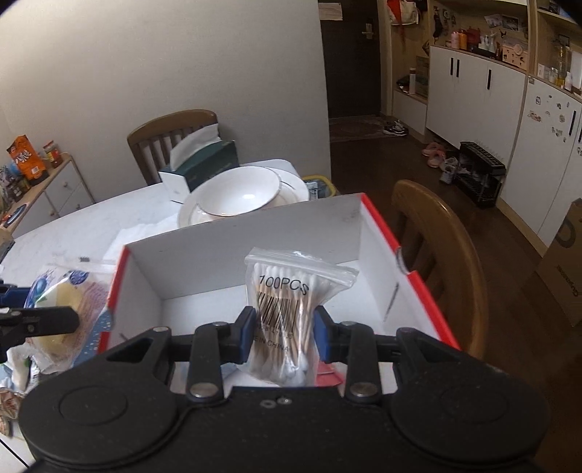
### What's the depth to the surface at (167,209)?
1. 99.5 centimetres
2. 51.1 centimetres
2

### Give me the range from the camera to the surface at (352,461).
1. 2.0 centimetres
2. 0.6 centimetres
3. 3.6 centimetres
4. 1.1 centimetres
3

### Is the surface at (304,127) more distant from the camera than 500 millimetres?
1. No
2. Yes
2

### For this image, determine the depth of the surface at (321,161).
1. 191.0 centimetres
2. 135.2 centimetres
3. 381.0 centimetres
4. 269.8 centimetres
2

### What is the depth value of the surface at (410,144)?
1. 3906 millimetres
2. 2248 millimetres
2

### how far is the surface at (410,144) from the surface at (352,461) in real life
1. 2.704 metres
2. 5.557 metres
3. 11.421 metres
1

